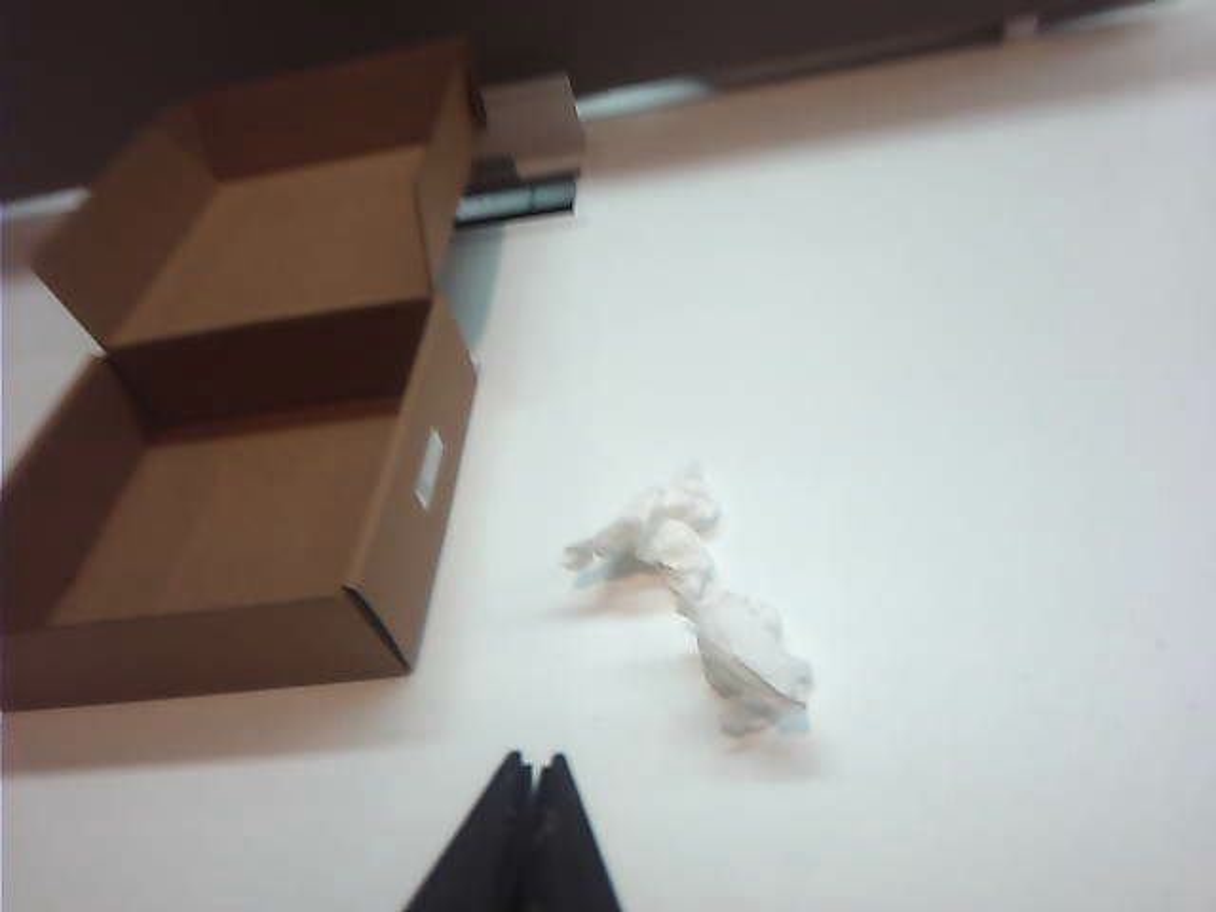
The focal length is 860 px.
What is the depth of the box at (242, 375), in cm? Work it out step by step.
Real size ≈ 21.1 cm
Opposite edges: (83, 375), (474, 377)
Size in pixels = √((474 − 83)² + (377 − 375)²) = 391 px
Distance from the camera = focal length × real size / size in pixels = 860 × 21.1 / 391 = 46.4 cm
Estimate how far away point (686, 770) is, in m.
0.308
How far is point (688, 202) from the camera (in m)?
0.565
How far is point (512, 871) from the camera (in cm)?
8.2
